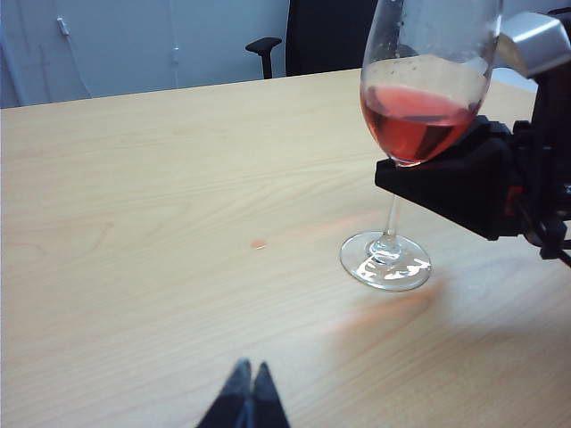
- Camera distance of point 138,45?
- 171.5 centimetres
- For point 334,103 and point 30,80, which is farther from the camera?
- point 30,80
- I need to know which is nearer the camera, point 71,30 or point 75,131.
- point 75,131
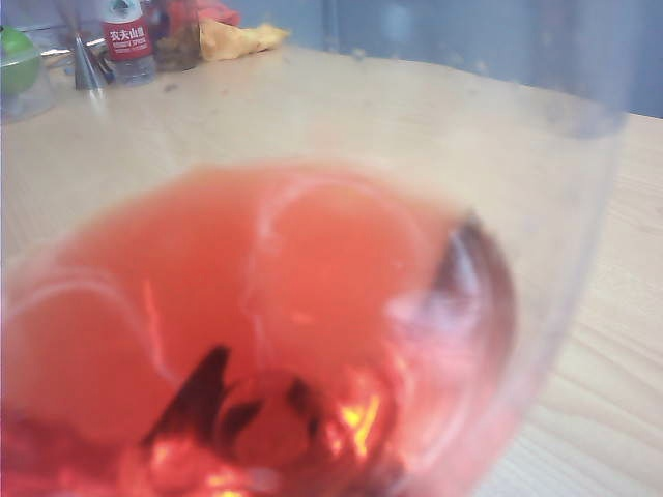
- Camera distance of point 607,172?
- 39.7 centimetres
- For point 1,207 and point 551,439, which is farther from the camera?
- point 1,207
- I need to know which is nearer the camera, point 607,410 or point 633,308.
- point 607,410
